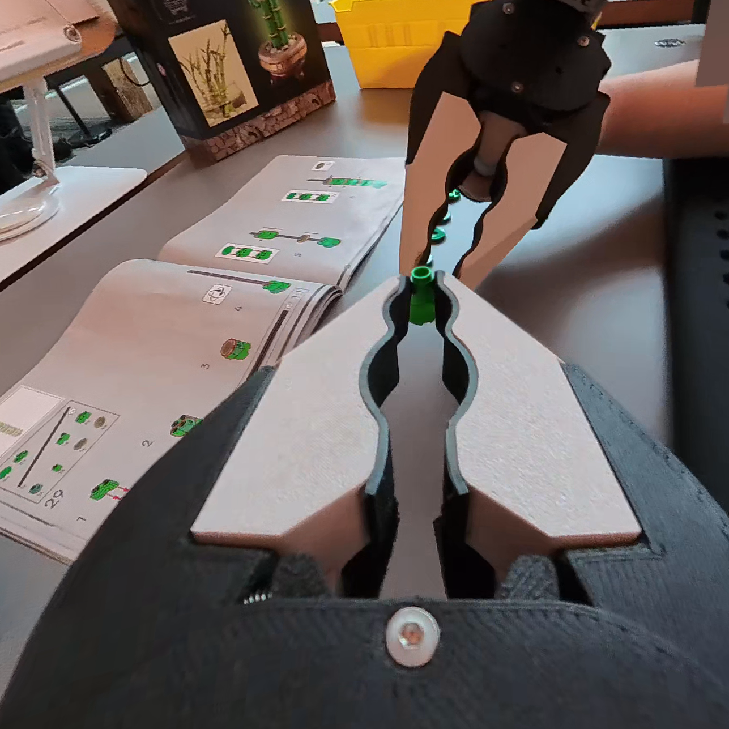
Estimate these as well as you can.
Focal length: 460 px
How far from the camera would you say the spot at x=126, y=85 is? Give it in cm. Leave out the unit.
284.6
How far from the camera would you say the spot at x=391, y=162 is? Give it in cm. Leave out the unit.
43.3
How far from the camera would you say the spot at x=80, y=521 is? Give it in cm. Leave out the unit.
25.0
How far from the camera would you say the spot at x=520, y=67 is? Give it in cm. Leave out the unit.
19.9
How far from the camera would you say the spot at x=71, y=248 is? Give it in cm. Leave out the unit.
44.4
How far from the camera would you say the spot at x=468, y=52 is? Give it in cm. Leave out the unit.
20.2
